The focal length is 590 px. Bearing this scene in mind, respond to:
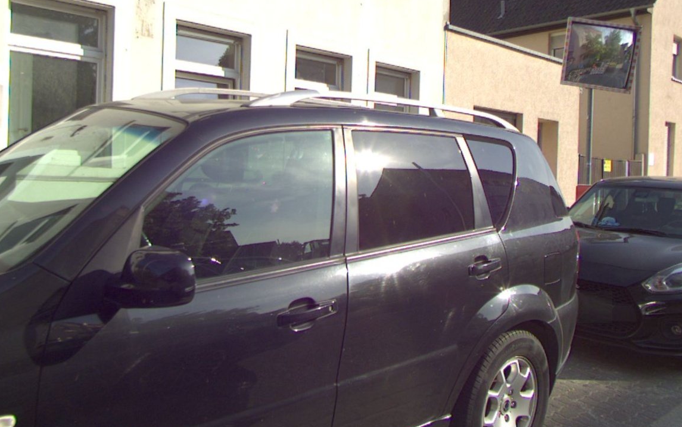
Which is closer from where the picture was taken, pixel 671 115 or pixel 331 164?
pixel 331 164

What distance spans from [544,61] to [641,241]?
946cm

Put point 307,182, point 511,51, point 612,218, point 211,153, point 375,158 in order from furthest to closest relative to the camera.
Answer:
point 511,51, point 612,218, point 375,158, point 307,182, point 211,153

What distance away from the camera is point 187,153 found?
1803mm

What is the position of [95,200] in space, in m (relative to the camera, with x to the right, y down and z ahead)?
(-0.71, -0.04, 1.64)

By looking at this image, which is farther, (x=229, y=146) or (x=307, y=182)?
(x=307, y=182)

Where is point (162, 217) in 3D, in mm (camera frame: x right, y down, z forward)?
(-1024, 19, 3304)

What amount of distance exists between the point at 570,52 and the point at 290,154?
7349 mm

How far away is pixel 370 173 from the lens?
7.57ft

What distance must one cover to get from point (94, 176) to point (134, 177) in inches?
6.8

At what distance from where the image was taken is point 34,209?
1.73 metres

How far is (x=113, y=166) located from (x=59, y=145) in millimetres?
669

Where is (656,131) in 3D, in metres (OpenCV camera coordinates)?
(9.23, -2.38, 18.31)

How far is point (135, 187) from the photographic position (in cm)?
170

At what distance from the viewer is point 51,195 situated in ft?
6.02

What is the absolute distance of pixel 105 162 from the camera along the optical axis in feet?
6.09

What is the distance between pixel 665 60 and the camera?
18665 millimetres

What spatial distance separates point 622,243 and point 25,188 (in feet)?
15.4

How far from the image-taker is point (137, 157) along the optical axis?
70.8 inches

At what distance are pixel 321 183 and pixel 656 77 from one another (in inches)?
742

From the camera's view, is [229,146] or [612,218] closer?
[229,146]

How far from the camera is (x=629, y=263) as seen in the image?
4931mm

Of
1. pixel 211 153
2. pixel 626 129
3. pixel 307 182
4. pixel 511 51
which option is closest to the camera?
pixel 211 153
